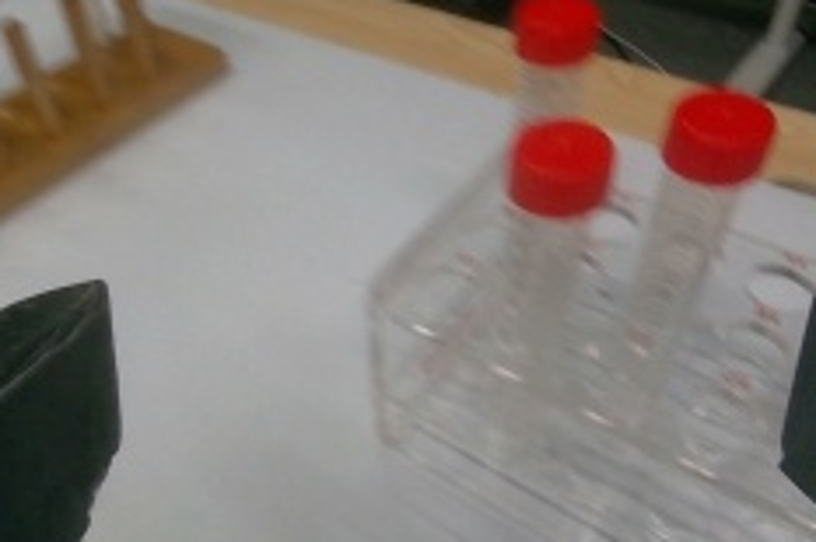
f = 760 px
Fingers open to 0.75 centimetres. Is the red cap at column 562, row 145 too wide for them?
A: Yes B: No
A
If the camera stays put, does the red cap at column 562, row 145 need to go right or left to end up horizontally centred?
A: right B: left
B
